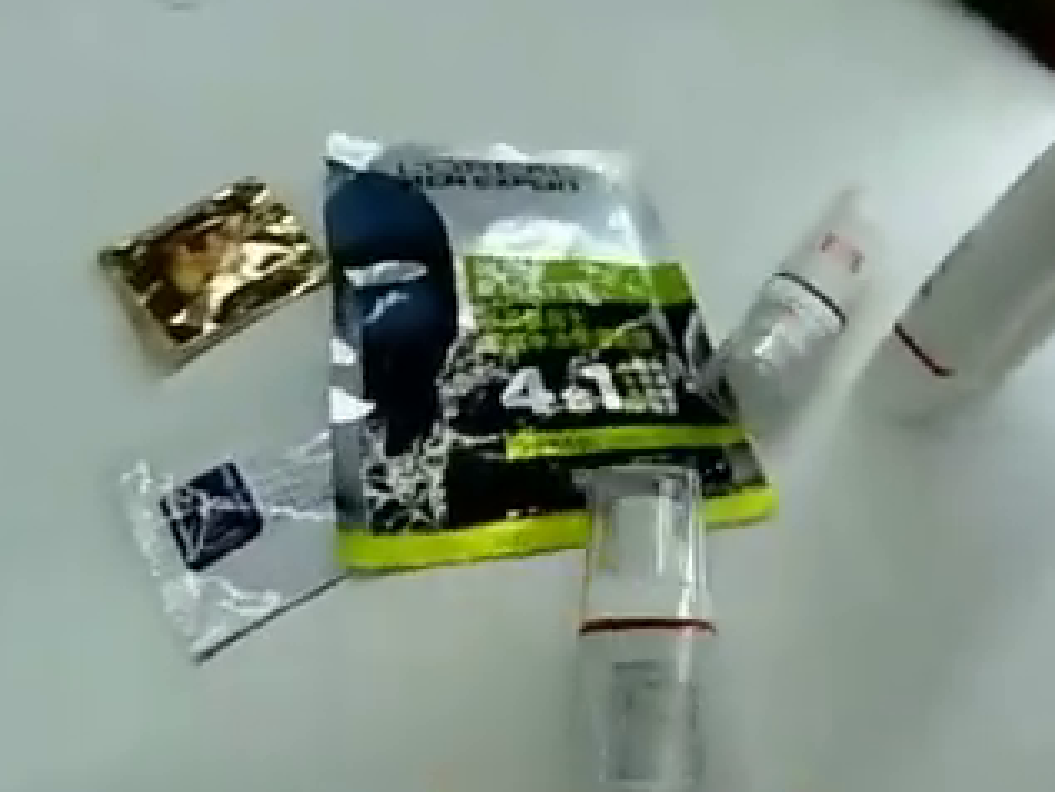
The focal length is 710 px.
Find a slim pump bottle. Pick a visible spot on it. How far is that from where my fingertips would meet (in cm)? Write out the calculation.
Where the fingertips would meet: pixel (614, 768), depth ≈ 12.4 cm
Slim pump bottle: pixel (643, 730), depth ≈ 11.7 cm
Forward = object depth - fingertip depth = 11.7 - 12.4 = -0.7 cm
Right of the fingertips ≈ 0.5 cm
Down from the fingertips ≈ -1.0 cm
Distance = sqrt(forward^2 + right^2 + down^2) = sqrt((-0.7)^2 + 0.5^2 + (-1.0)^2) = 1.3 cm
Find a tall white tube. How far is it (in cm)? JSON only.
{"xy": [1046, 198], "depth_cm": 14.5}
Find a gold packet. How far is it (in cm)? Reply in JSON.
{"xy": [211, 257], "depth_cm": 18.3}
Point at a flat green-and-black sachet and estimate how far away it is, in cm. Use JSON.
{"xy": [514, 347], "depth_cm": 19.7}
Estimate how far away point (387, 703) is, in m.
0.15
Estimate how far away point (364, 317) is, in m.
0.18
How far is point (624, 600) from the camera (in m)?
0.13
